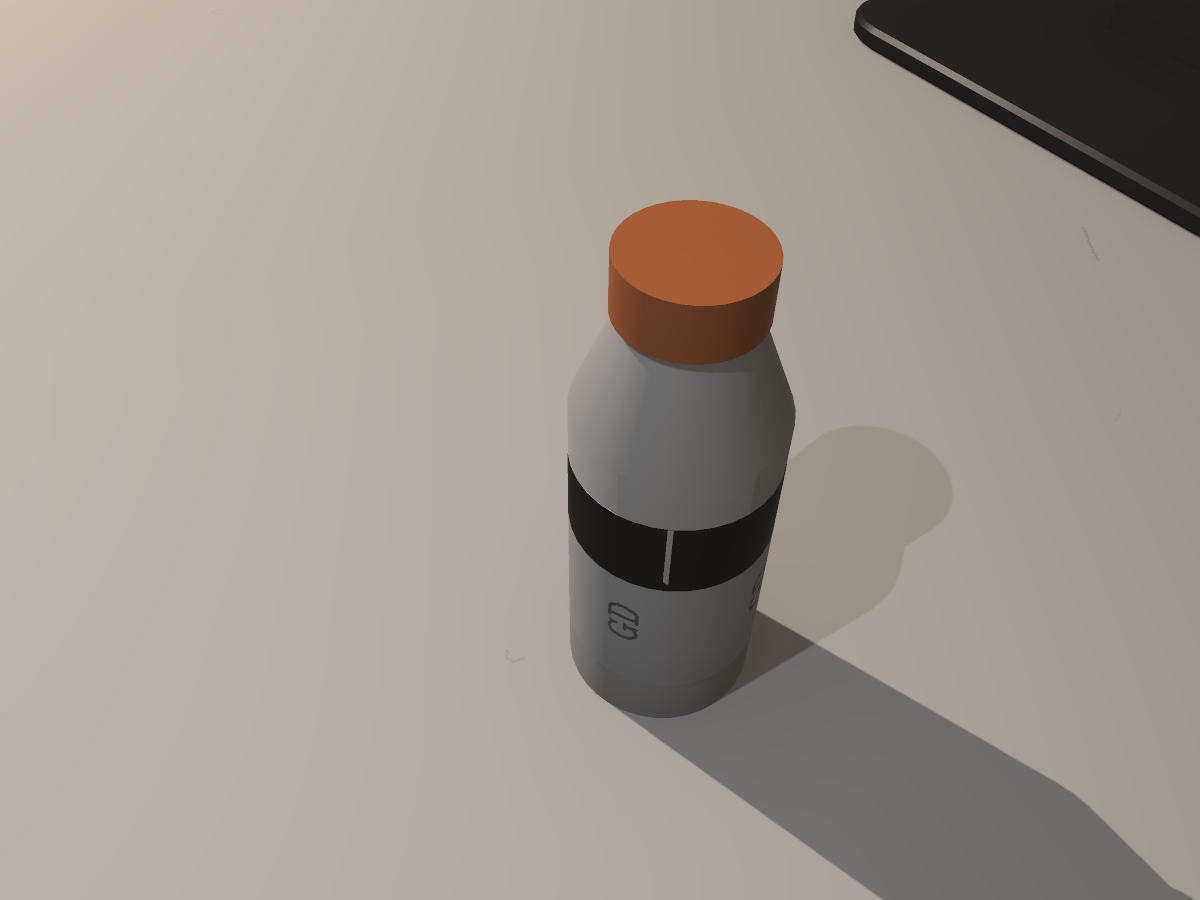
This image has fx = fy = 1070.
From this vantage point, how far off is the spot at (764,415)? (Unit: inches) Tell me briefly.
7.8 inches.
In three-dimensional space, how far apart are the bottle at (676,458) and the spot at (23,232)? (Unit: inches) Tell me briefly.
Around 12.0 inches.
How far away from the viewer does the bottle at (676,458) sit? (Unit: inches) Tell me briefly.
Roughly 7.7 inches.
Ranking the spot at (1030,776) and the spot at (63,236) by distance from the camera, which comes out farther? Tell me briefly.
It would be the spot at (63,236).
